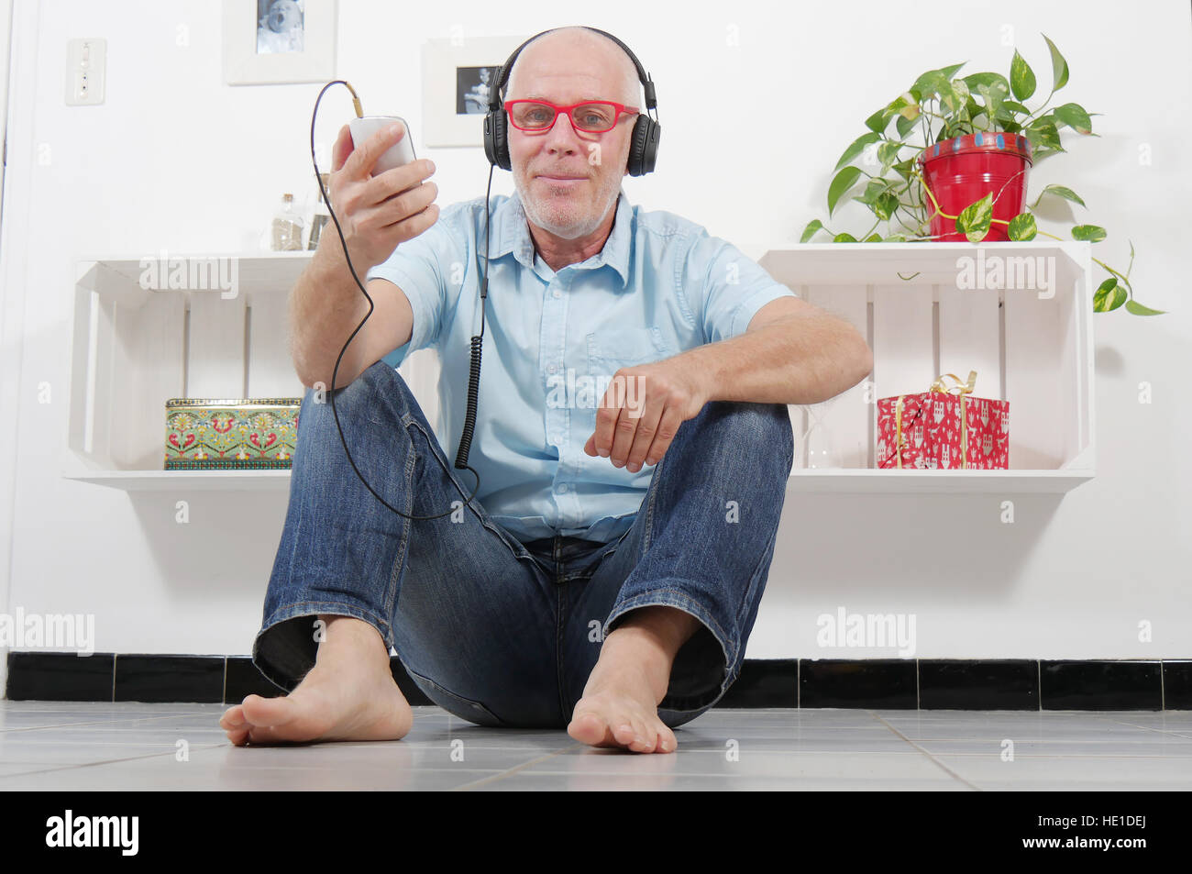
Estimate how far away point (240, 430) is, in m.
1.819
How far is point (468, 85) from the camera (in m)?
1.985
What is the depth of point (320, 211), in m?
1.870
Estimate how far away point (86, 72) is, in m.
2.082
